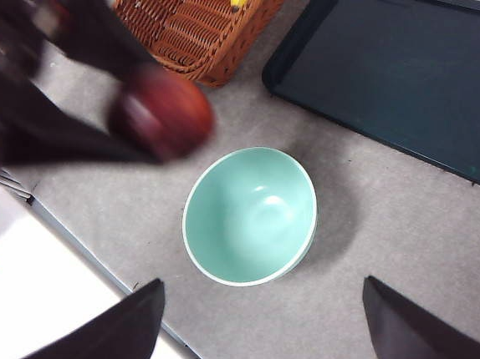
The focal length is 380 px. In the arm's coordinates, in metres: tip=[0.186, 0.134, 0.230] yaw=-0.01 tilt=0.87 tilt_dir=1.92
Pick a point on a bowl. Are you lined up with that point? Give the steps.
Bowl: pixel (250, 215)
Spot straight below the gripper: (362, 338)
Offset right in the image ≈ -0.095 m
Offset up in the image ≈ 0.114 m
Image right, in the arm's axes = (cos(yaw), sin(yaw)) = (cos(-0.01), sin(-0.01)) = (1.000, -0.010)
Image up, in the arm's axes = (-sin(yaw), cos(yaw)) = (0.010, 1.000)
Move = offset right × image right + offset up × image up = -0.095 × (1.000, -0.010) + 0.114 × (0.010, 1.000) = (-0.094, 0.115) m
Target = tip + move = (0.186, 0.134) + (-0.094, 0.115) = (0.092, 0.249) m
Length of the move = √((-0.094)² + 0.115²) = 0.149 m
Lined up (within 0.02 m)? 0.149 ≥ 0.02, so no
